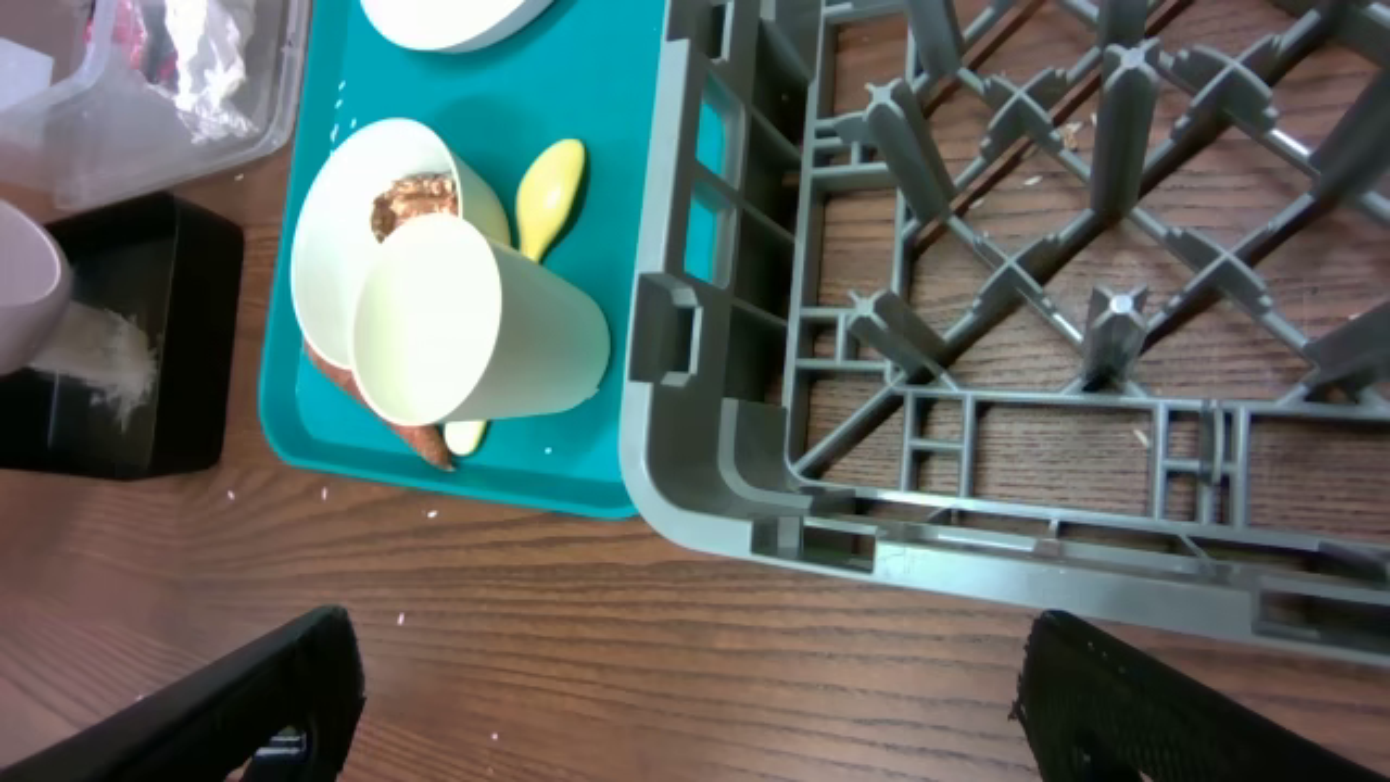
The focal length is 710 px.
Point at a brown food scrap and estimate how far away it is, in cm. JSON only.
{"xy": [426, 444], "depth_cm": 34.5}
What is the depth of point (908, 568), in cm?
14.8
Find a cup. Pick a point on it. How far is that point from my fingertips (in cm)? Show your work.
Where the fingertips would meet: pixel (687, 646), depth ≈ 9.5 cm
Cup: pixel (481, 335), depth ≈ 24.1 cm
Ahead = object depth - fingertip depth = 24.1 - 9.5 = 14.6 cm
Right of the fingertips ≈ -7.1 cm
Down from the fingertips ≈ -5.3 cm
Straight-line distance = sqrt(ahead^2 + right^2 + down^2) = sqrt(14.6^2 + (-7.1)^2 + (-5.3)^2) = 17.1 cm
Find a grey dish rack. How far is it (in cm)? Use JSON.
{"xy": [730, 487], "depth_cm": 21.3}
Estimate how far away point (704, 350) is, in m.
0.21
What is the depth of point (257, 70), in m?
0.45
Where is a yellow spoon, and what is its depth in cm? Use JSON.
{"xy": [548, 192], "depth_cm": 32.6}
